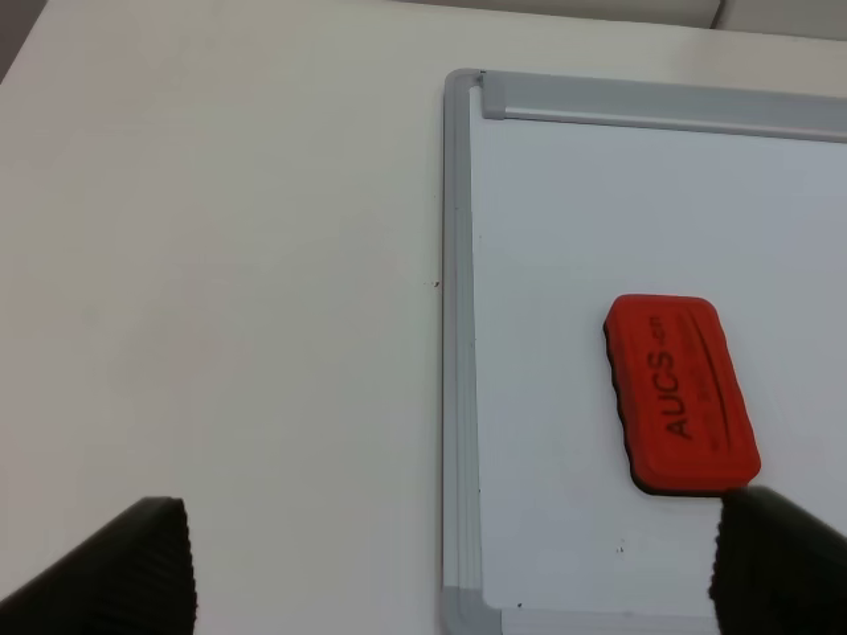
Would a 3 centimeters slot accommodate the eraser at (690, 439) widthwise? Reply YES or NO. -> NO
